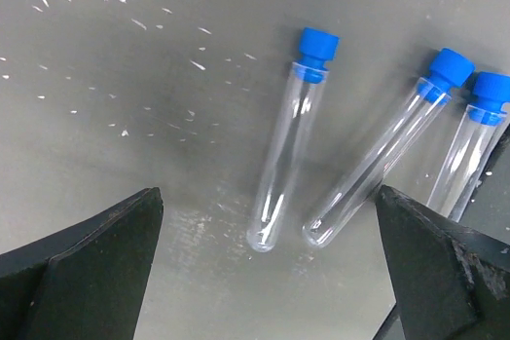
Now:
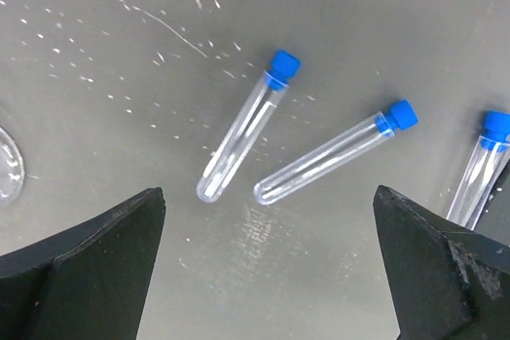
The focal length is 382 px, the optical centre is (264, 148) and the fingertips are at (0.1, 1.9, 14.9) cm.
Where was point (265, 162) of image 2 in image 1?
[192, 144]
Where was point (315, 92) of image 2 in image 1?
[255, 47]
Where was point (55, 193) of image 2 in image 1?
out of view
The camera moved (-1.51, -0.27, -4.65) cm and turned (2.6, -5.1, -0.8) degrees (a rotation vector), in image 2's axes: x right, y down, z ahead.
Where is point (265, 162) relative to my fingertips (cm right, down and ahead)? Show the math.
Same point in image 1: (192, 144)
Lens distortion: small
With the camera's turn undone = (192, 144) rotated by (-2.6, 5.1, 0.8) degrees = (227, 161)
Parallax in x = 227 - 265 = -38 px
Pixels from centre = 227 - 264 = -37 px
Depth = (focal length * move right - pixels from centre * move ahead) / parallax = (382 * (-1.51) - (-37) * (-4.65)) / (-38) = (-576.82 - 172.05) / (-38) = -748.87 / (-38) = 19.7 cm
Right of the camera = (x - centre x) * depth / focal length = (265 - 264) * 19.7 / 382 = 0.1 cm
Down from the camera = (y - centre y) * depth / focal length = (162 - 148) * 19.7 / 382 = 0.7 cm
Offset = (right, down, depth) - fingertips = (0.1, 0.7, 19.7) - (0.1, 1.9, 14.9) = (0.0, -1.2, 4.8) cm
Between the fingers? no
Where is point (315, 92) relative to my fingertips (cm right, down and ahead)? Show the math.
Same point in image 1: (255, 47)
Lens distortion: small
With the camera's turn undone = (255, 47) rotated by (-2.6, 5.1, 0.8) degrees = (290, 65)
Parallax in y = 65 - 92 = -27 px
Pixels from centre = 65 - 148 = -83 px
Depth = (focal length * move down - pixels from centre * move ahead) / parallax = (382 * (-0.27) - (-83) * (-4.65)) / (-27) = (-103.14 - 385.95) / (-27) = -489.09 / (-27) = 18.1 cm
Right of the camera = (x - centre x) * depth / focal length = (315 - 264) * 18.1 / 382 = 2.4 cm
Down from the camera = (y - centre y) * depth / focal length = (92 - 148) * 18.1 / 382 = -2.7 cm
Offset = (right, down, depth) - fingertips = (2.4, -2.7, 18.1) - (0.1, 1.9, 14.9) = (2.3, -4.6, 3.2) cm
Between the fingers? no
